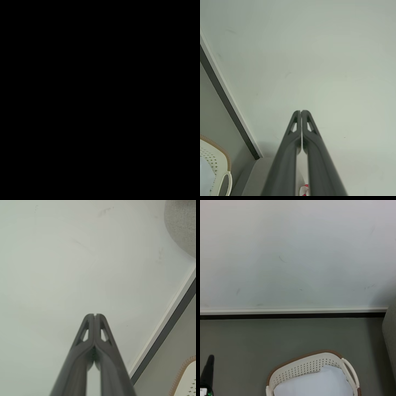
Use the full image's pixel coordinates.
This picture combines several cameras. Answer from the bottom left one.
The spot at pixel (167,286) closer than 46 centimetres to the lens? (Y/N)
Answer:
N.
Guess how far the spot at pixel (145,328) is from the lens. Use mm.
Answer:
711 millimetres.
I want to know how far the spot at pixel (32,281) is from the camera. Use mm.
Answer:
Around 565 millimetres.
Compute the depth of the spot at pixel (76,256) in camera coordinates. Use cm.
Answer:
It's roughly 54.7 centimetres from the lens.
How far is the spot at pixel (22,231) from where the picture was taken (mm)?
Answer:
Looks like 498 millimetres.
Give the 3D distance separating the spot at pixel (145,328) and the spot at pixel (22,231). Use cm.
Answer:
Around 57.1 centimetres.
